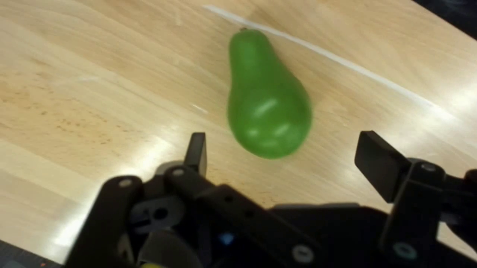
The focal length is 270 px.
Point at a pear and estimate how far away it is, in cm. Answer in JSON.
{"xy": [268, 108], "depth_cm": 17.7}
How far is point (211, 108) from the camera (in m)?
0.249
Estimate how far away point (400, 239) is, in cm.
7.2
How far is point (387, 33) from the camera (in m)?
0.207
